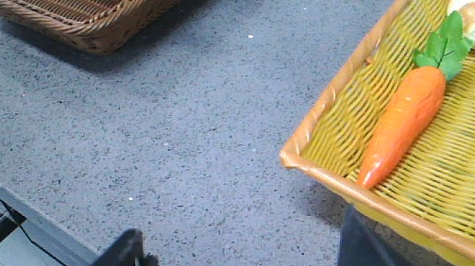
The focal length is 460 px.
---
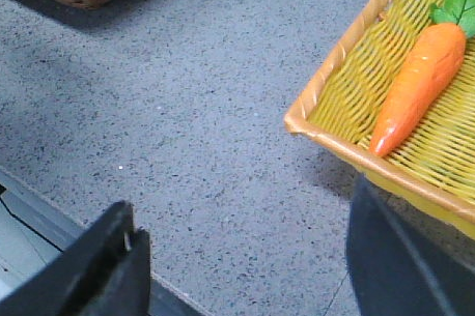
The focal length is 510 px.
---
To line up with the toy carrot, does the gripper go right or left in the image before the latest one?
right
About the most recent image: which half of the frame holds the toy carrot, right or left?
right
